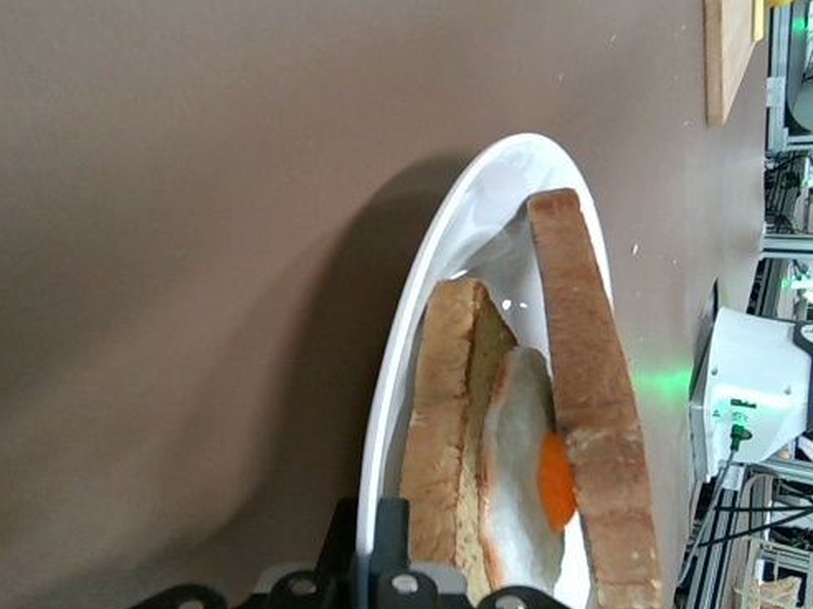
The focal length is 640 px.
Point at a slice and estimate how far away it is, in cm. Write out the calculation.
Position in the image: (597, 418)
Edges: (559, 428), (637, 412)
Apparent size = √((637 − 559)² + (428 − 412)²) = 80 px
True size ≈ 2.1 cm
Distance = focal length × true size / apparent size = 640 × 2.1 / 80 = 16.8 cm
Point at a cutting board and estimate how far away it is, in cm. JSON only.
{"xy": [729, 65], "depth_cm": 69.2}
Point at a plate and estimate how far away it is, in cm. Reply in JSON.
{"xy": [476, 236], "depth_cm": 22.1}
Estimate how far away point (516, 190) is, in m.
0.225
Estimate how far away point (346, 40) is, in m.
0.178
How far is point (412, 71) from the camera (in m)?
0.208
